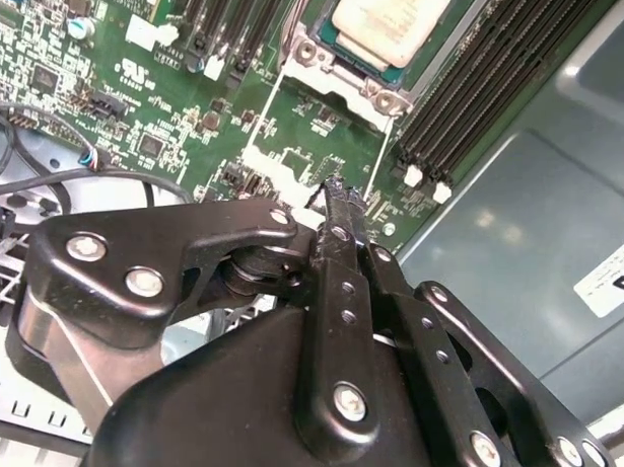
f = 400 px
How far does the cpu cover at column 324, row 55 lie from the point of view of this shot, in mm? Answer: That's 192 mm.
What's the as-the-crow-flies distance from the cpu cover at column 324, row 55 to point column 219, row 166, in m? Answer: Close to 0.083 m.
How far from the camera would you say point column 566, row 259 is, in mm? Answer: About 156 mm.
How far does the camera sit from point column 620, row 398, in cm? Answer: 11.2 cm or so.
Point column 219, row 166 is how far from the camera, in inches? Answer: Looks like 8.9 in.
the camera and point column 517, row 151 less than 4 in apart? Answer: no
